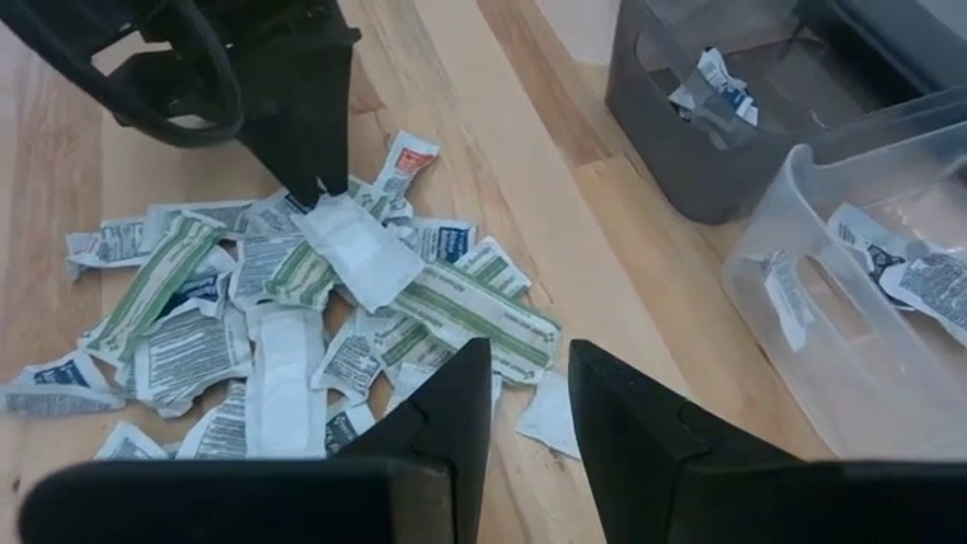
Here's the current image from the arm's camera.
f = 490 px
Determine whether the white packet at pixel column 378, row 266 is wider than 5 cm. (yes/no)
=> No.
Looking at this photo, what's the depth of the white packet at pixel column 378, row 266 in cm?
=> 24.5
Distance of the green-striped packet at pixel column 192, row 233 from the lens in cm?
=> 25.7
